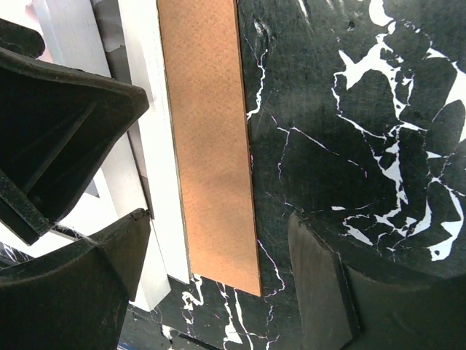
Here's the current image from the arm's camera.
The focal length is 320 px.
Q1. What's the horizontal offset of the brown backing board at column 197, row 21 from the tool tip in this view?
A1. 0.8 centimeters left.

